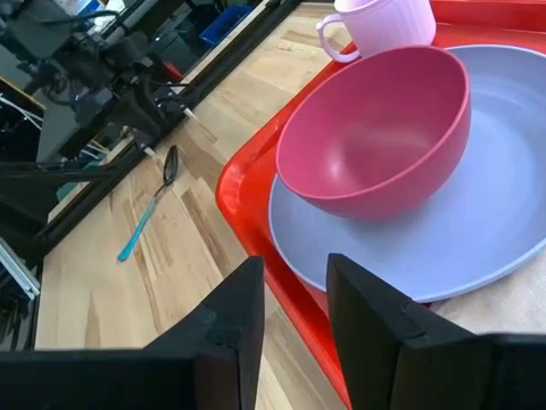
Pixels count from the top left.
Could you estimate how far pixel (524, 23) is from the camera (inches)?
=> Looks like 14.0 inches.
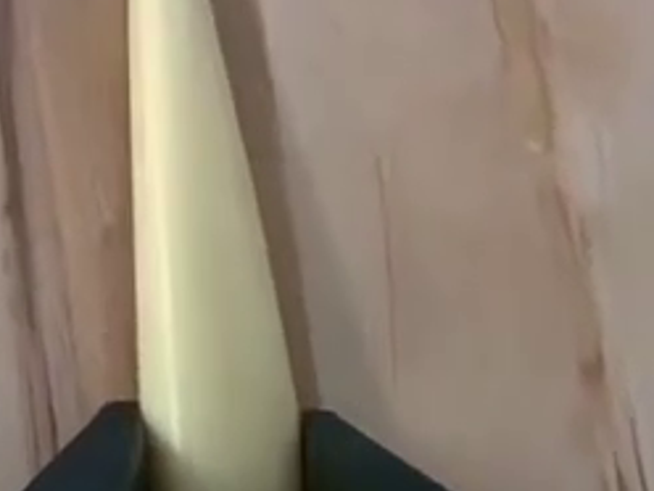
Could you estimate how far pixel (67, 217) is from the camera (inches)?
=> Looks like 3.6 inches.
